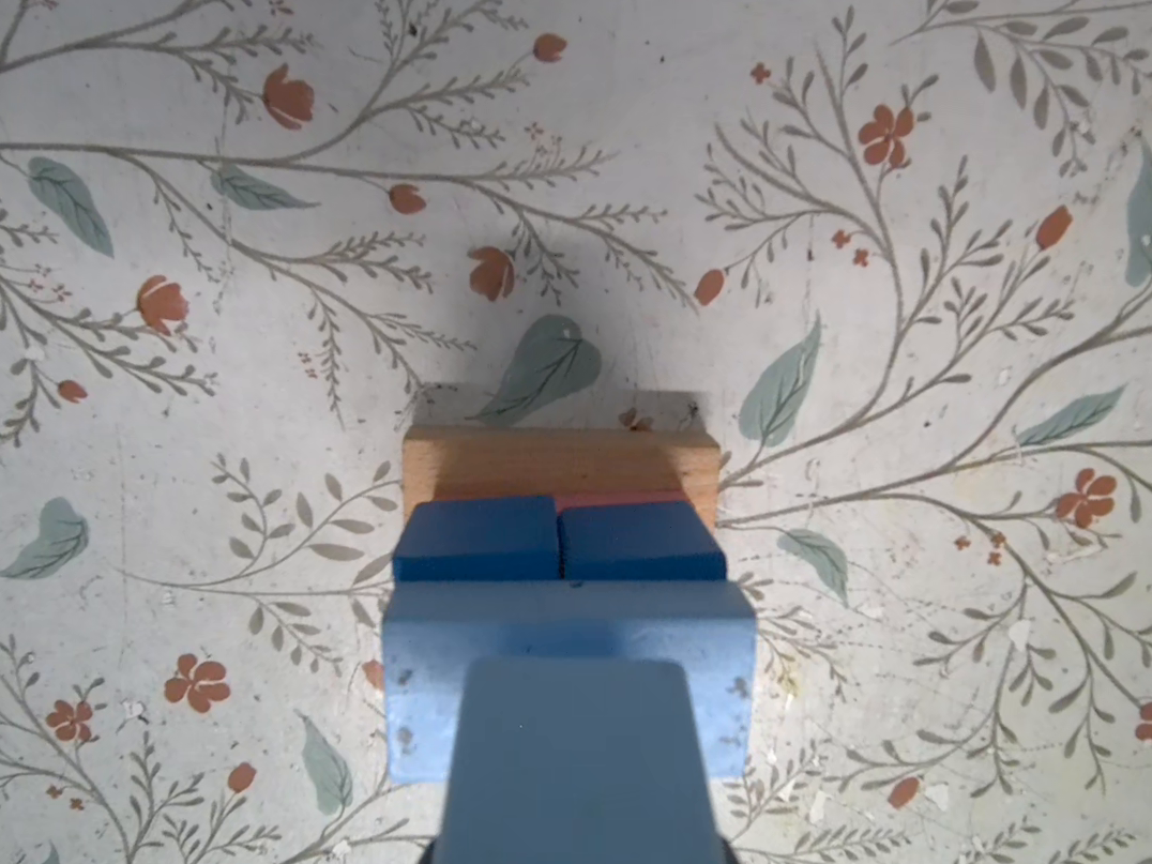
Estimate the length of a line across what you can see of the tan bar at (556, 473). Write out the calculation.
Actual size ≈ 7.5 cm
Opposite edges: (401, 467), (720, 480)
Apparent size = √((720 - 401)² + (480 - 467)²) = 319 px
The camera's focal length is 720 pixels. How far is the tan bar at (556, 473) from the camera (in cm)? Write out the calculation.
Depth = focal length × actual size / apparent size = 720 × 7.5 / 319 = 16.9 cm
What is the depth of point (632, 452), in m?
0.172
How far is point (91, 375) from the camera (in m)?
0.173
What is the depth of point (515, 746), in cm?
8.7
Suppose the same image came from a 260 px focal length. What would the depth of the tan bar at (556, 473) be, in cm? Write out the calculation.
Depth = focal length × actual size / apparent size = 260 × 7.5 / 319 = 6.1 cm
